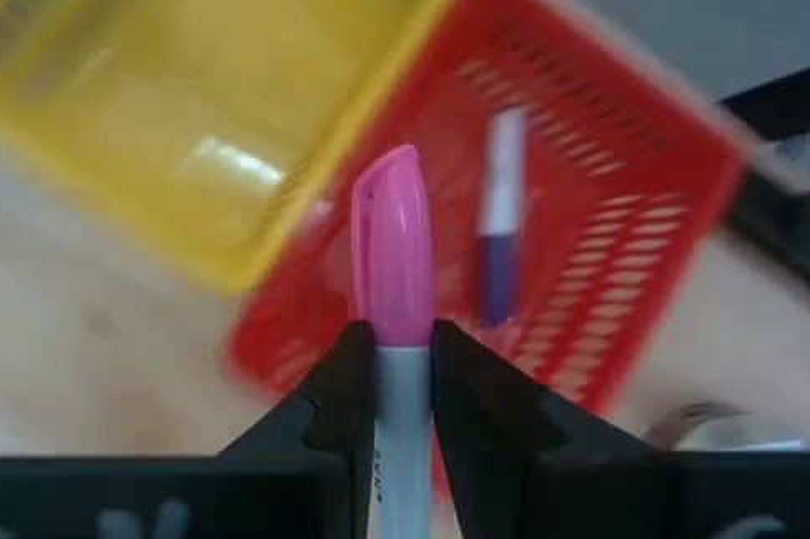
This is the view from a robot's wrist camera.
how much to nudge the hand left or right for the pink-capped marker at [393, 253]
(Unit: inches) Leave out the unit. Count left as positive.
0.1
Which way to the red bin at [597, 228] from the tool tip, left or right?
right
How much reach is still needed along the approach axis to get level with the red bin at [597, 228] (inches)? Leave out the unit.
4.6
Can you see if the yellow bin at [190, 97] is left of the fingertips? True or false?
true
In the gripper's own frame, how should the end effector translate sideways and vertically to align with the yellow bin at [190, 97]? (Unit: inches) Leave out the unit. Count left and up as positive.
(2.9, 1.4)
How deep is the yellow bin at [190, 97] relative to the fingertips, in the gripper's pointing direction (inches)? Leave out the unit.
4.7
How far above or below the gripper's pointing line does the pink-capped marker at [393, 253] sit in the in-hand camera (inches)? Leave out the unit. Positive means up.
0.7
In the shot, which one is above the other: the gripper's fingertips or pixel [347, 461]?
the gripper's fingertips
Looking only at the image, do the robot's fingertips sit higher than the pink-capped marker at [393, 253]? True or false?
false
